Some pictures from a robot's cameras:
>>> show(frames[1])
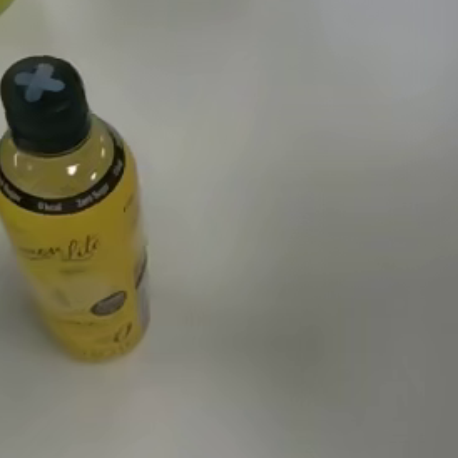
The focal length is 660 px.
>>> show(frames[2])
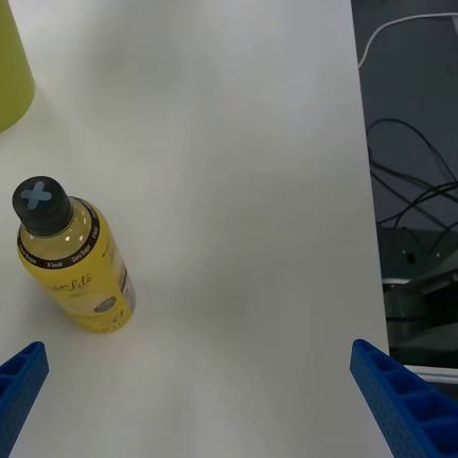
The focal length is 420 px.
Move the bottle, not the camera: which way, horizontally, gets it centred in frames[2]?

right

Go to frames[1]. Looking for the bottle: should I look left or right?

left

